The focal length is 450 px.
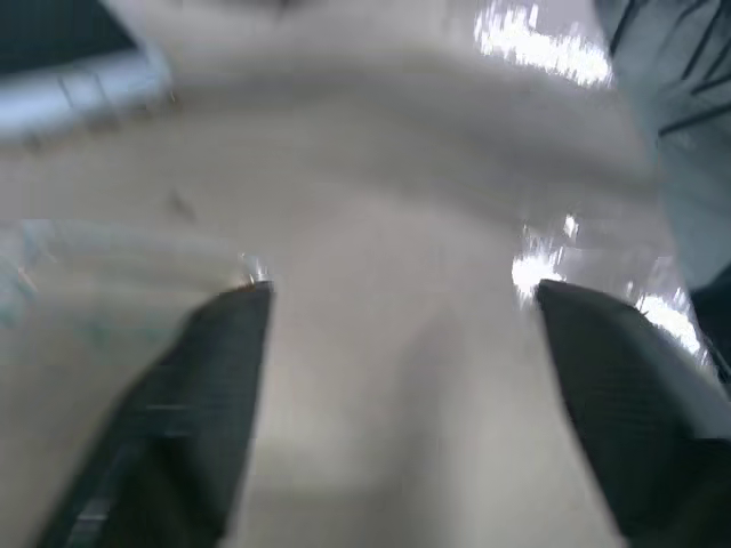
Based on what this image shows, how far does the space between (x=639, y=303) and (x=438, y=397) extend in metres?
0.082

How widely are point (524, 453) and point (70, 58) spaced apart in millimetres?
176

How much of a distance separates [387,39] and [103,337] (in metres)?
0.168

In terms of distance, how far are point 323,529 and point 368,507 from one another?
0.011m

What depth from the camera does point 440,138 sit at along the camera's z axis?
16.8 centimetres

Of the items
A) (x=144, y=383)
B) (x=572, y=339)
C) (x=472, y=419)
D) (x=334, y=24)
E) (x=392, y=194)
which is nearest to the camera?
(x=144, y=383)

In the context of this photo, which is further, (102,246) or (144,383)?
(102,246)

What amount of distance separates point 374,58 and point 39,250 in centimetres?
14.3

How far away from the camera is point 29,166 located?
0.125 meters

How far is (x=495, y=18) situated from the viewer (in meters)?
0.226

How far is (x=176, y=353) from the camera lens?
0.228ft

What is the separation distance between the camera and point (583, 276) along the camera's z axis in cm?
14.9

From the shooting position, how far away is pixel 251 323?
93 mm

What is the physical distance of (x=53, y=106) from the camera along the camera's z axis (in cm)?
12.8

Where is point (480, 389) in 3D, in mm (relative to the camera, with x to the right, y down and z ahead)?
(30, 30, 118)

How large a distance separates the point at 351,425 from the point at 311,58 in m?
0.144

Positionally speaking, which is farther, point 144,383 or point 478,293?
point 478,293

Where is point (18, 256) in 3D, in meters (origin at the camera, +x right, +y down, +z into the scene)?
(-0.086, -0.005, 0.111)

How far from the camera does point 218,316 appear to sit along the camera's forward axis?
81 millimetres

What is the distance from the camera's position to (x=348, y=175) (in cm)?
15.0

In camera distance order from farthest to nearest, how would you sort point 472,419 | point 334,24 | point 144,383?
point 334,24 > point 472,419 > point 144,383

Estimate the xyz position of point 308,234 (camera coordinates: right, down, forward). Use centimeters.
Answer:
(-1.7, -1.2, 13.4)

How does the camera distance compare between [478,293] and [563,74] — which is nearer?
[478,293]
